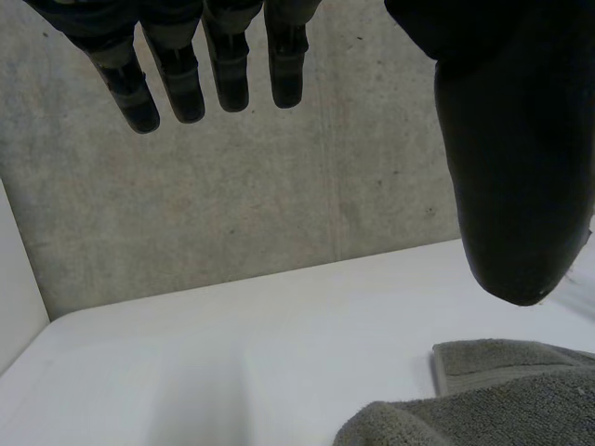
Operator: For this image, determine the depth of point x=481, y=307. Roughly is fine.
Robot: From the viewpoint of this photo, point x=481, y=307 is 23 in away.
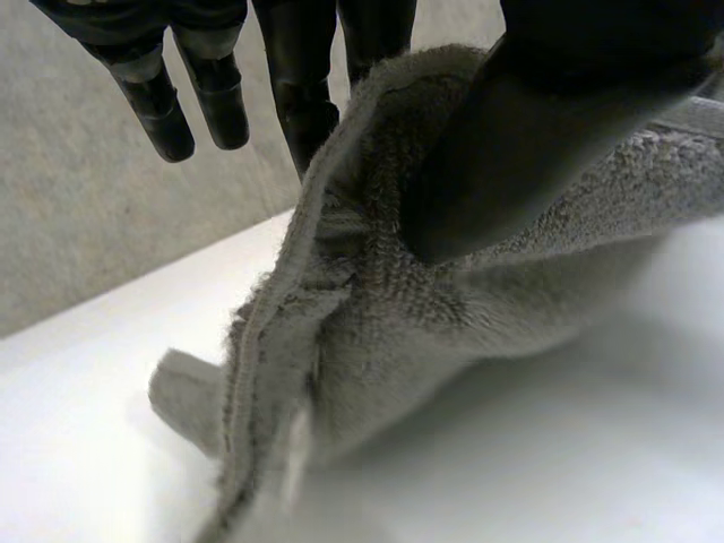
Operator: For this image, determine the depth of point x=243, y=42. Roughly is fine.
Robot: From the viewpoint of this photo, point x=243, y=42 is 27 in away.
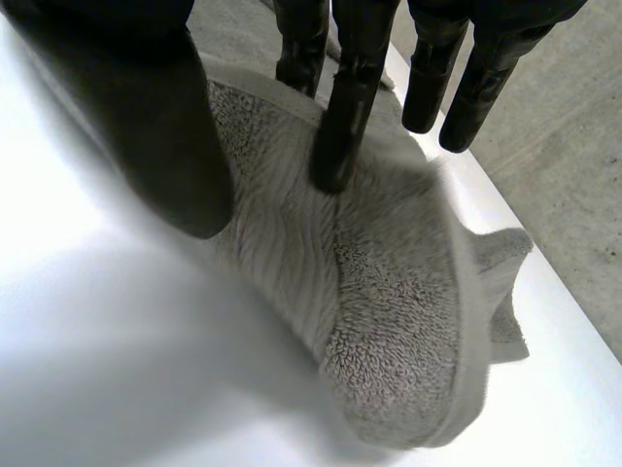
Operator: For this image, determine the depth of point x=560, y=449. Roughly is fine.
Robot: From the viewpoint of this photo, point x=560, y=449 is 15 in away.
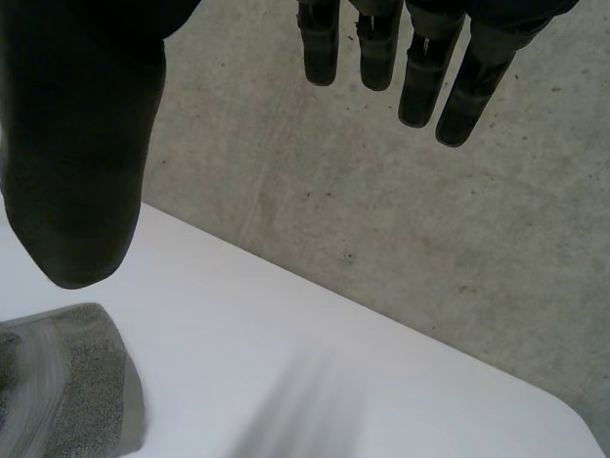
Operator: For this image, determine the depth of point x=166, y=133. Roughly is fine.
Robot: From the viewpoint of this photo, point x=166, y=133 is 30 in away.
